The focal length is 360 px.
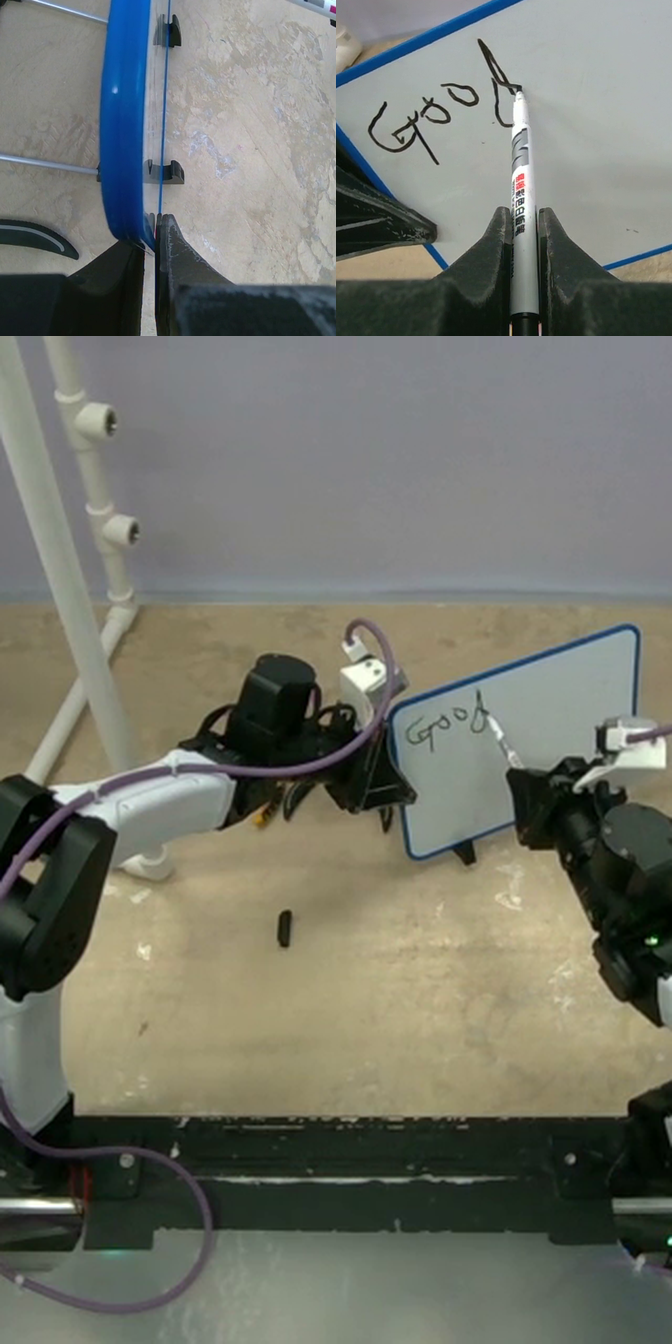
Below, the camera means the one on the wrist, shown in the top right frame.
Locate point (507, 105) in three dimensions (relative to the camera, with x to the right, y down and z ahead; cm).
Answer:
(0.3, -3.5, 20.5)

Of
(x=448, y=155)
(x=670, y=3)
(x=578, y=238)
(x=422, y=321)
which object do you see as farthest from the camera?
(x=578, y=238)

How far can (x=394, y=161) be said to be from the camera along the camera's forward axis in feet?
0.74

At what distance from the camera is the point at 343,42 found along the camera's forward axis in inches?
24.86

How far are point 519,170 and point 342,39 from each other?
1.932 ft

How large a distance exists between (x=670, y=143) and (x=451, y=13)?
50.9cm

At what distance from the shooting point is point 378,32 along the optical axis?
2.291 ft

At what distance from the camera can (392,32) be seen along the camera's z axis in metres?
0.69

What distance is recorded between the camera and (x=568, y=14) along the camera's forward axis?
0.18m

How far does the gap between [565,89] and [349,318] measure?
7.14 inches

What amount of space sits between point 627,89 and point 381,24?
602 mm

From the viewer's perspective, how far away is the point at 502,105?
20.5 cm

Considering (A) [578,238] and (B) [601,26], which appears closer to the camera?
(B) [601,26]

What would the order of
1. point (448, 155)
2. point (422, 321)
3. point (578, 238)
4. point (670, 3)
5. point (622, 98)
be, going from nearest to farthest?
point (422, 321), point (670, 3), point (622, 98), point (448, 155), point (578, 238)

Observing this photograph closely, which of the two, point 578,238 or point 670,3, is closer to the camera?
point 670,3

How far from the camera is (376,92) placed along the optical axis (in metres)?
0.20

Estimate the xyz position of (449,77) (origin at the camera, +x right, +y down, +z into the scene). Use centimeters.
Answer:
(-2.9, -4.9, 19.7)

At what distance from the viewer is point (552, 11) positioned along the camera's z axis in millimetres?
179

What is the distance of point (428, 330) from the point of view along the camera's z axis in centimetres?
3.4

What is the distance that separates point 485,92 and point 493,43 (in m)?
0.03

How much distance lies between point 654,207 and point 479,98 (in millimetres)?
143

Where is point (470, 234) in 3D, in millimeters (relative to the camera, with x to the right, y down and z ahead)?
(-23, 47, 257)

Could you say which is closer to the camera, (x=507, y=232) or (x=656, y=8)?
(x=507, y=232)
